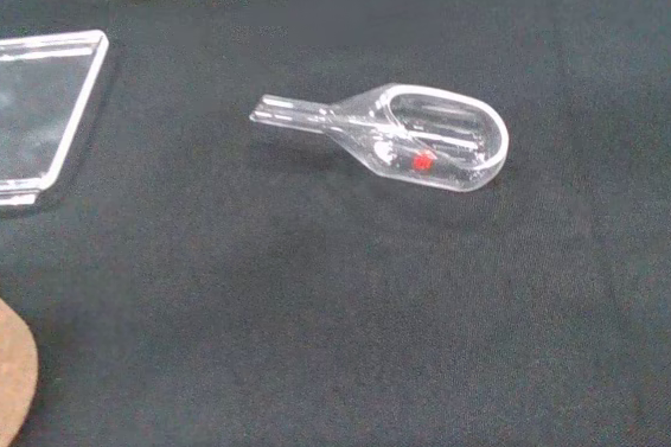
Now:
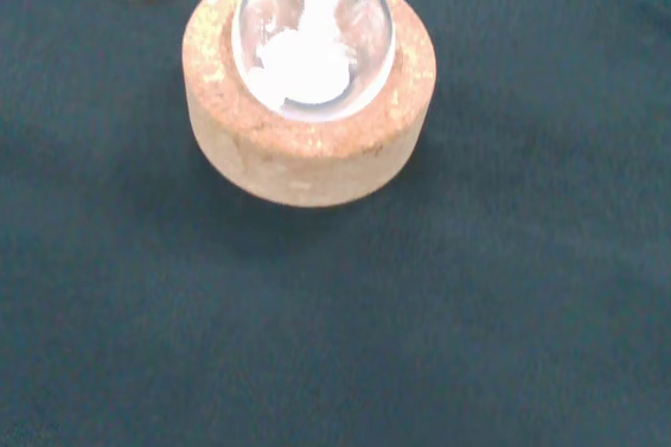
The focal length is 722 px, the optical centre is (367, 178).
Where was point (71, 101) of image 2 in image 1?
out of view
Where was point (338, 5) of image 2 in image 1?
out of view
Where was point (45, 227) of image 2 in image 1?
out of view
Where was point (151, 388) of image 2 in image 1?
out of view
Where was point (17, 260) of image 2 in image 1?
out of view
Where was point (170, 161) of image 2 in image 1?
out of view
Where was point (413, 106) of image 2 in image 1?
out of view
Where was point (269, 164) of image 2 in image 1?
out of view
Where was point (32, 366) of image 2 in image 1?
out of view
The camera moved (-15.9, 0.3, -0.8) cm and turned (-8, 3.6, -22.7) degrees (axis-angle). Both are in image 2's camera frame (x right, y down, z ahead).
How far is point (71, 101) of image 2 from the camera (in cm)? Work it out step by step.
In image 1: out of view, so can't triangulate
Depth by eye ≈ 23.5 cm
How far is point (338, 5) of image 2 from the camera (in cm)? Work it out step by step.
In image 1: out of view, so can't triangulate
Depth by eye ≈ 19.9 cm
